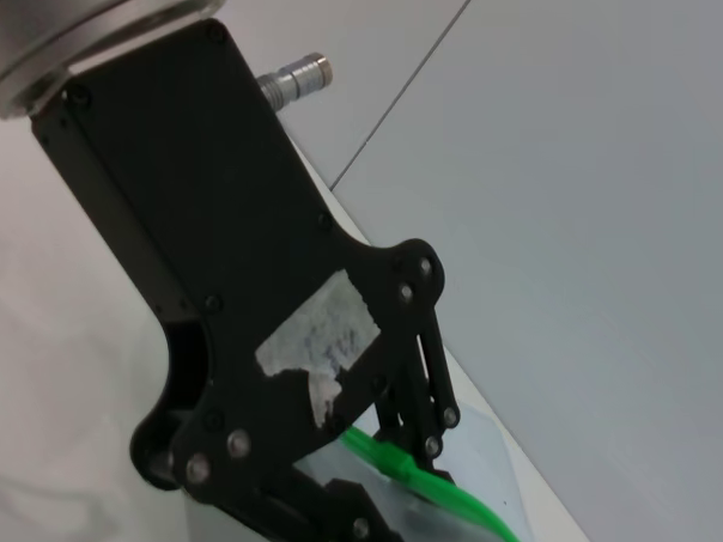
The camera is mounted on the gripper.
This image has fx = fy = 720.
(1) Point (545, 249) to point (581, 358), how far (centimeters)? A rough figure will do.
Solution: Approximately 8 cm.
(2) How far is point (581, 358) from where the picture was taken (centimeters)? A rough figure will do.
Solution: 48 cm.
(3) depth from camera for point (498, 104)
Give it in centimeters. A rough figure will do.
Solution: Estimated at 54 cm.
(4) Work out whether point (266, 399) or point (637, 97) is the more distant one.
Solution: Point (637, 97), I'd say.
